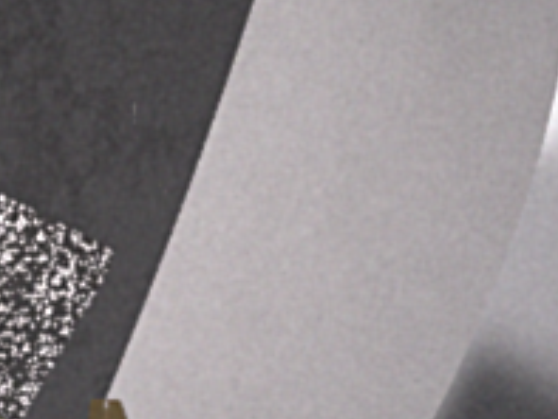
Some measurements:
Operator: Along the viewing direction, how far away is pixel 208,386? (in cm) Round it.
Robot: Roughly 205 cm from the viewpoint.
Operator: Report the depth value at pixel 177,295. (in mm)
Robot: The camera is 1758 mm from pixel 177,295.
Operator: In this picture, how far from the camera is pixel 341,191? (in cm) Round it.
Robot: The camera is 227 cm from pixel 341,191.
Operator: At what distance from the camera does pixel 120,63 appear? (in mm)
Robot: It's 438 mm away.
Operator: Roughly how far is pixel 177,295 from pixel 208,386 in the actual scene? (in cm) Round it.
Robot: Around 47 cm.
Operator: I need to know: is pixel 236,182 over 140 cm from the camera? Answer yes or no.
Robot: Yes.
